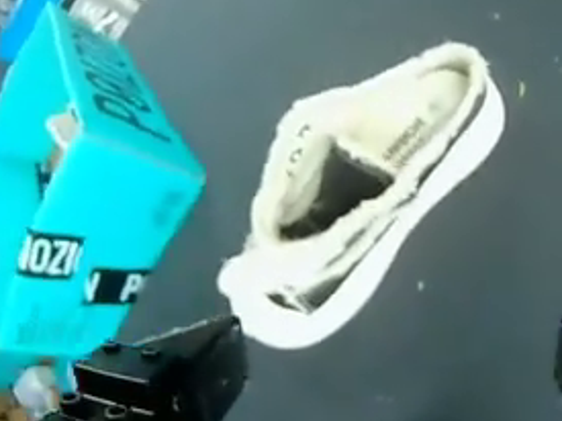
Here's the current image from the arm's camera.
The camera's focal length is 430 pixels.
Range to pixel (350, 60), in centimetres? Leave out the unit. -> 37
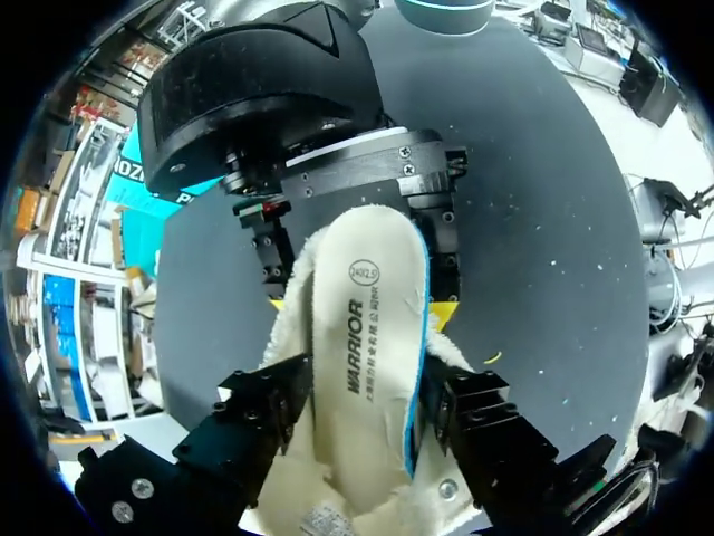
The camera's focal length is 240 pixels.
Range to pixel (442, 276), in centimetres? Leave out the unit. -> 11
